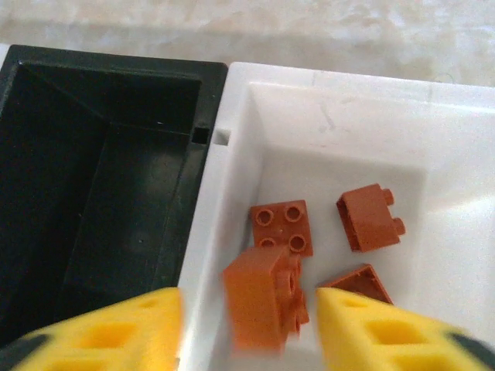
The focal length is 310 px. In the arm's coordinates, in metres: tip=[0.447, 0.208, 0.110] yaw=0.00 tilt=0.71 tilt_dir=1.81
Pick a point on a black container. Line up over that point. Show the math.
Black container: at (105, 133)
Where the gripper would land: (257, 297)
Gap right in the image ≈ -0.123 m
Gap up in the image ≈ 0.105 m
Image right, in the arm's axes = (cos(yaw), sin(yaw)) = (cos(0.00), sin(0.00)) = (1.000, 0.000)
Image up, in the arm's axes = (-sin(yaw), cos(yaw)) = (0.000, 1.000)
Move = gap right · image right + gap up · image up = -0.123 · (1.000, 0.000) + 0.105 · (0.000, 1.000) = (-0.123, 0.105) m
Target = tip + move = (0.447, 0.208) + (-0.123, 0.105) = (0.324, 0.313) m
Length of the move = √((-0.123)² + 0.105²) = 0.162 m
Already lined up (within 0.02 m)? 0.162 ≥ 0.02, so no
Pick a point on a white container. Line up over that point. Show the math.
White container: at (312, 135)
Where the gripper would land: (257, 297)
Gap right in the image ≈ 0.024 m
Gap up in the image ≈ 0.079 m
Image right, in the arm's axes = (cos(yaw), sin(yaw)) = (cos(0.00), sin(0.00)) = (1.000, 0.000)
Image up, in the arm's axes = (-sin(yaw), cos(yaw)) = (0.000, 1.000)
Move = gap right · image right + gap up · image up = 0.024 · (1.000, 0.000) + 0.079 · (0.000, 1.000) = (0.024, 0.079) m
Target = tip + move = (0.447, 0.208) + (0.024, 0.079) = (0.471, 0.287) m
Length of the move = √(0.024² + 0.079²) = 0.083 m
Already lined up (within 0.02 m)? 0.083 ≥ 0.02, so no
